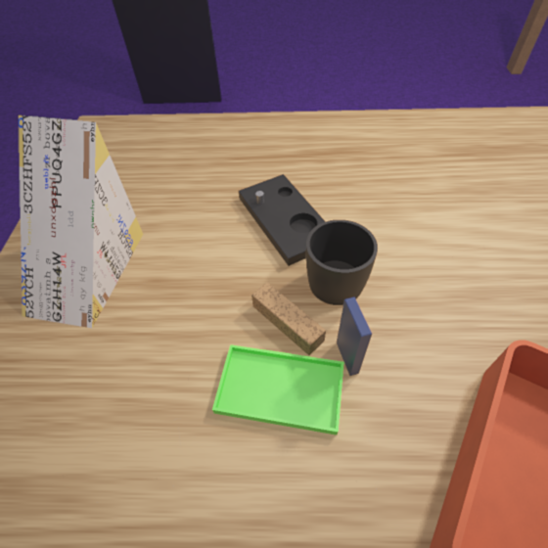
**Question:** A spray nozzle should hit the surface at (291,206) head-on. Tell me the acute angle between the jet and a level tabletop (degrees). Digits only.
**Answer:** 90

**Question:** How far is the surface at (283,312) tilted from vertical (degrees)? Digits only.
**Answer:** 89

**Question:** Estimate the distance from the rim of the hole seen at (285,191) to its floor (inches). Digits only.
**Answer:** 0.3

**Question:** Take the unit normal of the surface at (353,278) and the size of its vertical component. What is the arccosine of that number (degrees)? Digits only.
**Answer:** 89

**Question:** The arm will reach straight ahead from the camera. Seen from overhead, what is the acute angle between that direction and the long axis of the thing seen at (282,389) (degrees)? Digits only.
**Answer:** 77

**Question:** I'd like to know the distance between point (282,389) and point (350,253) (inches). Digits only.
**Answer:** 7.0

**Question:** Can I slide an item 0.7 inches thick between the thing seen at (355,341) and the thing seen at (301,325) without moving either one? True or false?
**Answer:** false

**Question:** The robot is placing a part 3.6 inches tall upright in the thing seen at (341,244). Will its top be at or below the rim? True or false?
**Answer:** false

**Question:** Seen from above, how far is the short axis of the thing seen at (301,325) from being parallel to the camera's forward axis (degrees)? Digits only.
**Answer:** 46

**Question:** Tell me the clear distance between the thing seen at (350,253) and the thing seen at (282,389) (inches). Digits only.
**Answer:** 2.8

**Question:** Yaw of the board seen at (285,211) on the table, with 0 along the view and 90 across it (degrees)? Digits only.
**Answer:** 26

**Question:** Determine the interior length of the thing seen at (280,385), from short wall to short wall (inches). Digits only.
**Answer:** 4.4

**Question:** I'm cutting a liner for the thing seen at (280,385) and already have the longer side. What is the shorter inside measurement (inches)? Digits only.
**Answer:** 2.5

